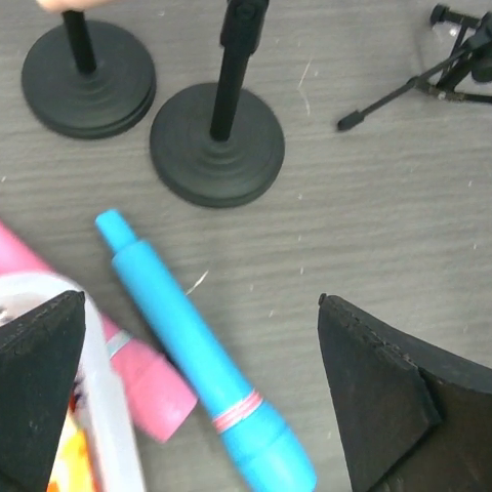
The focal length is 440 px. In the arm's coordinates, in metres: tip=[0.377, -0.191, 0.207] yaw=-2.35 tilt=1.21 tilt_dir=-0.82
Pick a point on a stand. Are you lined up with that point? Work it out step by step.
Stand: pixel (88, 76)
Going straight down, the gripper lands at: (180, 352)
Error right in the image ~ -0.078 m
Error up in the image ~ 0.220 m
Image right, in the arm's axes = (cos(yaw), sin(yaw)) = (cos(-2.35), sin(-2.35)) = (-0.703, -0.711)
Image up, in the arm's axes = (-sin(yaw), cos(yaw)) = (0.711, -0.703)
Move = error right * image right + error up * image up = -0.078 * (-0.703, -0.711) + 0.220 * (0.711, -0.703) = (0.211, -0.099) m
Goal = tip + move = (0.377, -0.191) + (0.211, -0.099) = (0.588, -0.290) m
Length of the move = sqrt(0.211**2 + (-0.099)**2) = 0.233 m
Lined up (within 0.02 m)? 0.233 >= 0.02, so no
